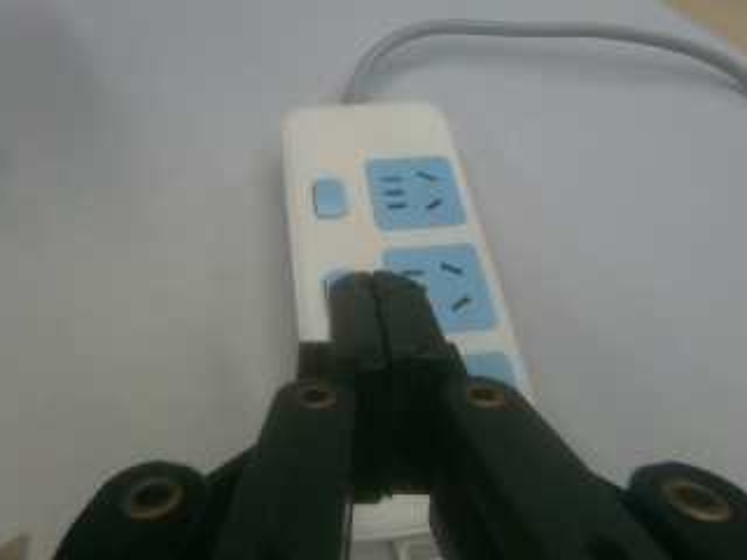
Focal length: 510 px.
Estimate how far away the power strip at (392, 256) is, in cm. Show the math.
True span: about 6.9 cm
Edge pixels: (295, 265), (486, 248)
Span in the image = sqrt((486 - 295)^2 + (265 - 248)^2) = 192 px
Depth = focal length * true span / span in the image = 510 * 6.9 / 192 = 18.3 cm
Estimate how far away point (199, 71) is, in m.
0.263
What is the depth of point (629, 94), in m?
0.270
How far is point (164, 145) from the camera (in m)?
0.238
